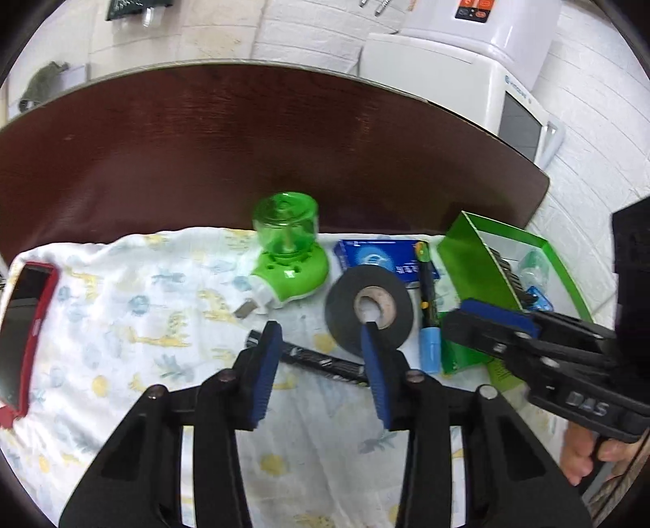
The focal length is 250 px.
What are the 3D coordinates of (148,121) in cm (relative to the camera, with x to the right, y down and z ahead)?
(-12.2, -10.0, 11.7)

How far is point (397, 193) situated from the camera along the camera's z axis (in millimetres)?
235

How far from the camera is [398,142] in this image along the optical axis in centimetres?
19.0

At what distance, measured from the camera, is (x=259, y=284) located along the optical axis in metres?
0.176

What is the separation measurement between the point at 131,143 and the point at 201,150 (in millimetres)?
57

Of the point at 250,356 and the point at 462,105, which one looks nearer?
the point at 250,356

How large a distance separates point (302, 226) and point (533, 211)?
452 millimetres

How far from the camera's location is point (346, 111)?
15.9 centimetres

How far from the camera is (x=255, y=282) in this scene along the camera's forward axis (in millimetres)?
177

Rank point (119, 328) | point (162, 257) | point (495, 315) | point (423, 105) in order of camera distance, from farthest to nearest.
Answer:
point (162, 257) > point (423, 105) > point (119, 328) > point (495, 315)

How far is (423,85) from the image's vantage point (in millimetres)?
314

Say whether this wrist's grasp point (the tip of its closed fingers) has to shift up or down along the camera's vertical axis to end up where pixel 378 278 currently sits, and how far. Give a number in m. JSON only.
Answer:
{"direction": "up", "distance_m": 0.025}

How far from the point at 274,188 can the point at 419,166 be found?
138 millimetres

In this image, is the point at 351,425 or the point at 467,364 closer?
the point at 351,425

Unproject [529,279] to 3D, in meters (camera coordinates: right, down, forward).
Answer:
(0.275, 0.017, 0.254)

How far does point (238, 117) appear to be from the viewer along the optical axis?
0.141 meters

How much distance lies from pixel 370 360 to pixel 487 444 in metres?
0.056

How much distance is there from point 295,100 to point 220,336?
18.0 cm

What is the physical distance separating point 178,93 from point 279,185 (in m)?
0.110

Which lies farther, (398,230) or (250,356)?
(398,230)

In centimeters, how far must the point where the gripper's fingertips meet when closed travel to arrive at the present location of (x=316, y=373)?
6.0

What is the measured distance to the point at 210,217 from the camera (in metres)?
0.194

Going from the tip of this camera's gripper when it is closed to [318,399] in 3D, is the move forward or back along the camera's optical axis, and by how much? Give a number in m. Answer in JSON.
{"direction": "forward", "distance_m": 0.028}

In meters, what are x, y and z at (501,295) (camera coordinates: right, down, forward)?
(0.174, 0.028, 0.203)

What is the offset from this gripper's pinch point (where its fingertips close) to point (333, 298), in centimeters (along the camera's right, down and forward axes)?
(0.6, -1.1, 5.5)

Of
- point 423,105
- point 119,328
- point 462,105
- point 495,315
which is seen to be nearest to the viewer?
point 495,315

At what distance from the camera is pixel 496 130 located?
0.805 ft
